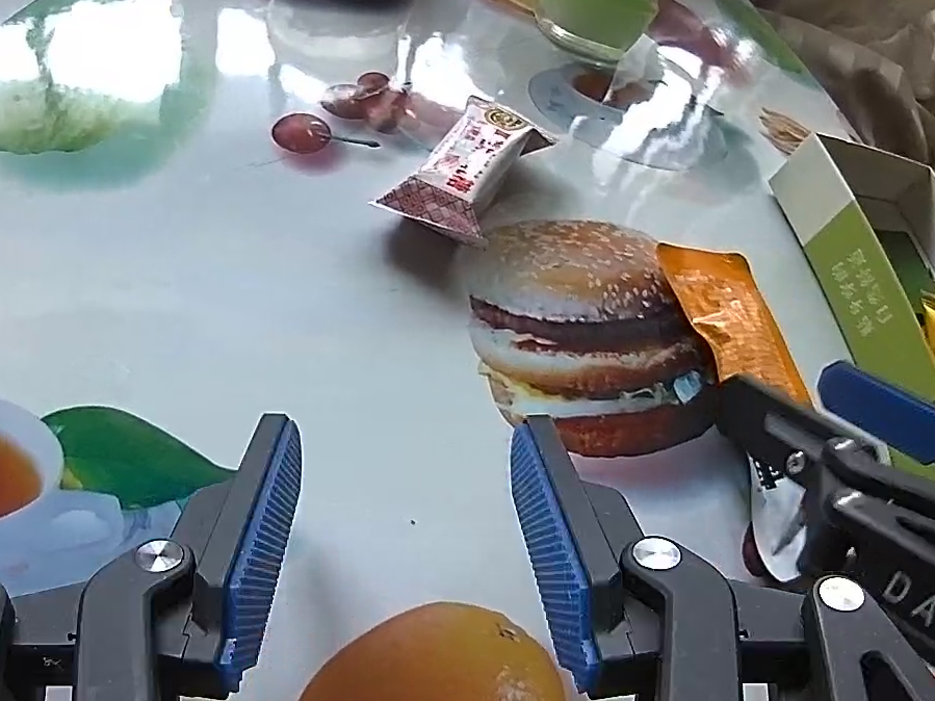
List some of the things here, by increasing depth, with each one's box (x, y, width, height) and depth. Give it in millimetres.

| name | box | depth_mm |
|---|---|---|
| red white snack packet | [372, 98, 181, 148] | 182 |
| orange snack packet | [657, 244, 155, 161] | 197 |

